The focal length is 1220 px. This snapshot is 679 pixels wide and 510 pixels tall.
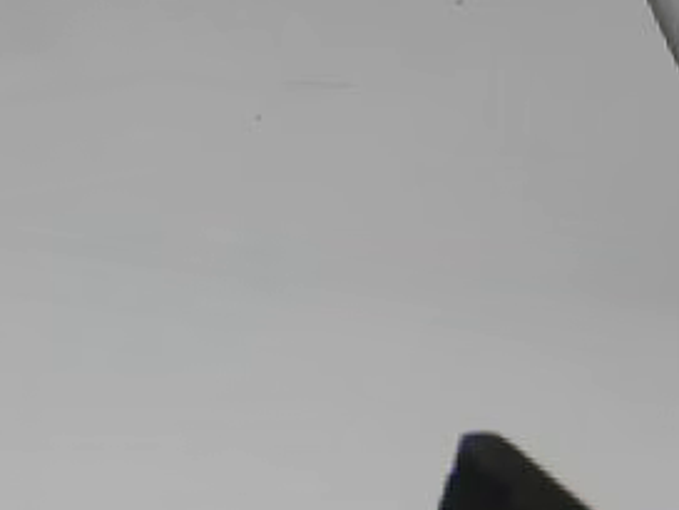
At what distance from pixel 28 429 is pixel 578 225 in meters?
0.206

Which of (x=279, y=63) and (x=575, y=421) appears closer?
(x=575, y=421)

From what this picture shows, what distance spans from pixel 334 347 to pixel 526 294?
7.0 cm

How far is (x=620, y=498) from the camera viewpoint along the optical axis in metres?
0.378

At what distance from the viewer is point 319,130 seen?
18.27 inches

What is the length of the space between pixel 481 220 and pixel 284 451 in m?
0.120

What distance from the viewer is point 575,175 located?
0.464 meters

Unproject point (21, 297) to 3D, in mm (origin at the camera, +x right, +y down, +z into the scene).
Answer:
(-106, 14, 398)

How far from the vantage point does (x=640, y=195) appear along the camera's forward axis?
18.17 inches

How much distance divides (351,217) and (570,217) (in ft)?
0.254

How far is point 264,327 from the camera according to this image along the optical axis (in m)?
0.403

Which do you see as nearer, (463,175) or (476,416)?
(476,416)

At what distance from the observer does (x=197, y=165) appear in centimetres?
44.6

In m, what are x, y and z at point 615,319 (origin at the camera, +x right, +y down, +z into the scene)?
(0.090, 0.022, 0.422)

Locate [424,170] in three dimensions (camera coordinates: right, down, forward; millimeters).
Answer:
(30, -31, 457)

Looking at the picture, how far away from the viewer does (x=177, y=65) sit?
47.9 centimetres

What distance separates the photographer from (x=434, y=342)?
1.331 ft

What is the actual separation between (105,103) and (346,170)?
0.096 meters

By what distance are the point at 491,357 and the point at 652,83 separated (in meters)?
0.158

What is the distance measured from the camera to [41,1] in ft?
1.625

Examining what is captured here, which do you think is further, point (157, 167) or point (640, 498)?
point (157, 167)
